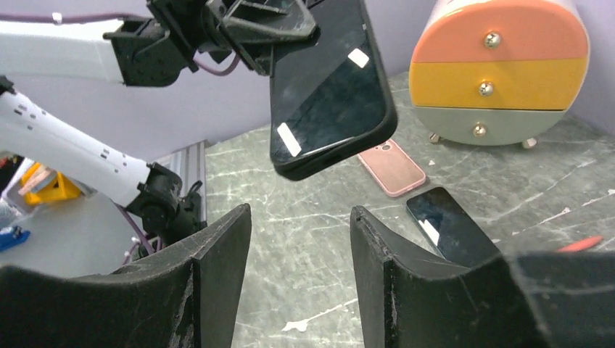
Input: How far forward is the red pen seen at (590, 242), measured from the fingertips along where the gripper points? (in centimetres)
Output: The forward distance from the fingertips along the approach axis to the red pen seen at (590, 242) is 11.0 centimetres.
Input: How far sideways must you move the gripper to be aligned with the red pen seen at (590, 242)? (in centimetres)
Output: Measured sideways from the fingers, the position of the red pen seen at (590, 242) is 36.4 centimetres to the right.
